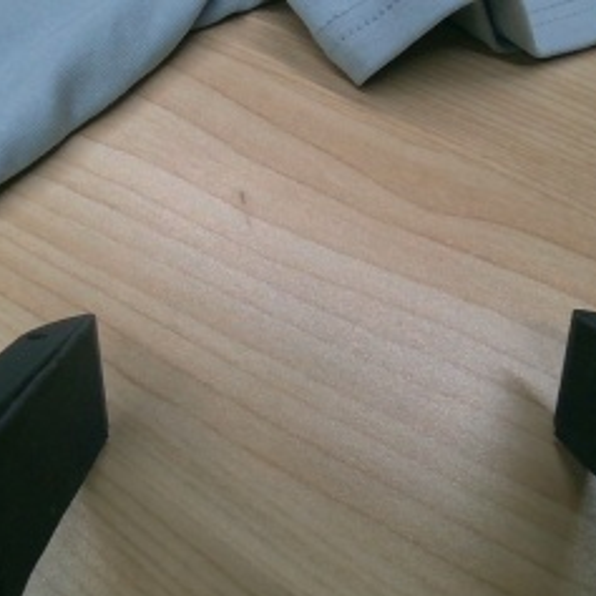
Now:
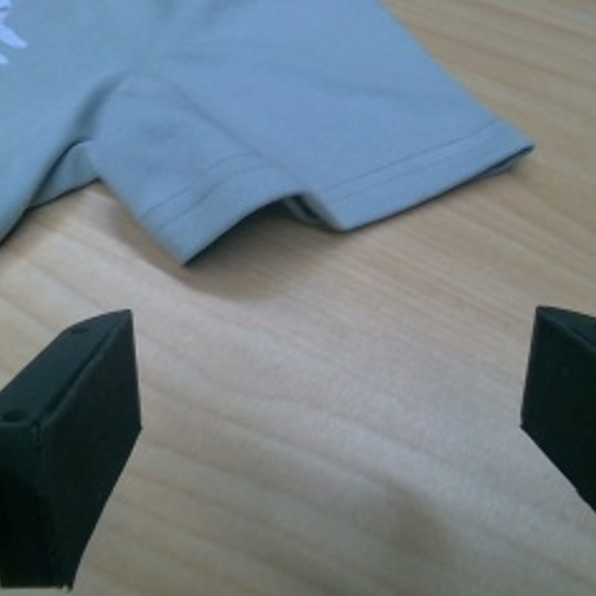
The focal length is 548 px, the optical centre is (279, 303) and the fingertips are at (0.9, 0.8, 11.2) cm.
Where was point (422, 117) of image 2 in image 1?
out of view
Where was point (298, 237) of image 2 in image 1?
[482, 67]
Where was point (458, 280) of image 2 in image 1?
out of view
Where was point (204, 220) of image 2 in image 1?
[393, 28]
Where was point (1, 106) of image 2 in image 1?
out of view
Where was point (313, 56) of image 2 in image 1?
out of view
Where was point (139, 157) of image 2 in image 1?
out of view
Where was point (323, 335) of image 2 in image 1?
[516, 161]
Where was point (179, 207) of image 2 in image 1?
[364, 15]
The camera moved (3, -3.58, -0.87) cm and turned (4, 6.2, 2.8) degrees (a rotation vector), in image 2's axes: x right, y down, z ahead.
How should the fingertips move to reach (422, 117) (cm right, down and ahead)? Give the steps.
In image 1: out of view, so can't triangulate
Estimated depth ~ 19.7 cm
Right of the camera = (x - centre x) * depth / focal length = (422 - 279) * 19.7 / 548 = 5.1 cm
Down from the camera = (y - centre y) * depth / focal length = (117 - 303) * 19.7 / 548 = -6.7 cm
From the fingertips = (right, down, depth) - fingertips = (5.1, -6.7, 19.7) - (0.9, 0.8, 11.2) = (4.2, -7.5, 8.5) cm
Between the fingers? no
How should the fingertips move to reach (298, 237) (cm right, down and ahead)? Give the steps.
In image 1: (482, 67)
Lens distortion: small
With the camera's turn undone = (482, 67) rotated by (-4, -6.2, -2.8) degrees = (402, 110)
Shift in y = 110 - 237 = -127 px
Pixels from centre = 110 - 303 = -193 px
Depth = (focal length * move down - pixels from centre * move ahead) / shift = (548 * (-3.58) - (-193) * (-0.87)) / (-127) = (-1961.84 - 167.91) / (-127) = -2129.75 / (-127) = 16.8 cm
Right of the camera = (x - centre x) * depth / focal length = (298 - 279) * 16.8 / 548 = 0.6 cm
Down from the camera = (y - centre y) * depth / focal length = (237 - 303) * 16.8 / 548 = -2.0 cm
From the fingertips = (right, down, depth) - fingertips = (0.6, -2.0, 16.8) - (0.9, 0.8, 11.2) = (-0.3, -2.8, 5.6) cm
Between the fingers? no
